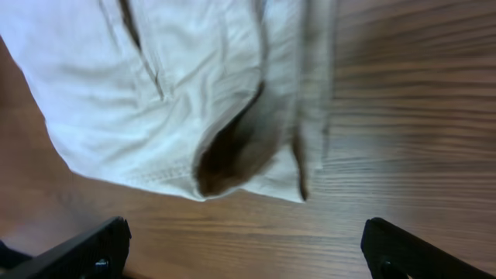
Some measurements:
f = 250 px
[request] Could you estimate how far the cloth at pixel (178, 84) is from the fingertips of the gripper? A rough figure will do. Say it as you would aloud.
[reply] one hundred seventy millimetres
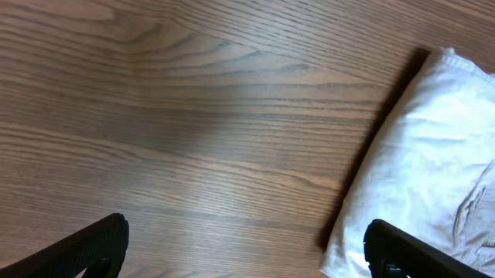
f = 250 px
[request] Could you estimate how far the cloth at pixel (423, 186) is from the fingertips of the gripper? A rough figure will do. Say it as you would aloud.
[reply] two hundred eighty-eight millimetres
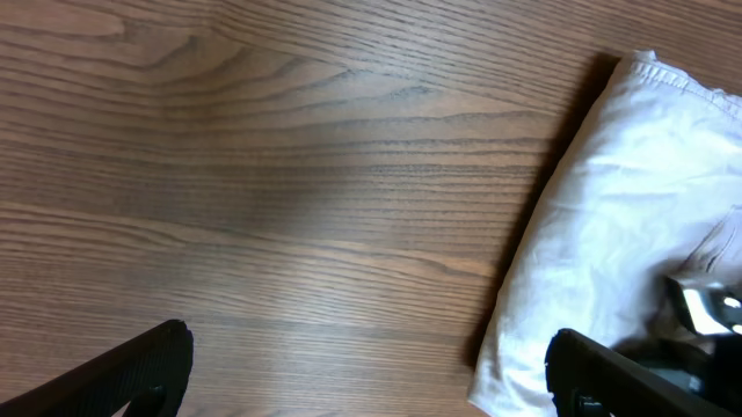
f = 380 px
[request] Could you estimate how far the cloth at pixel (642, 191) is from the fingertips of the gripper? A rough figure will do. Say it as you would aloud.
[reply] two hundred sixty-one millimetres
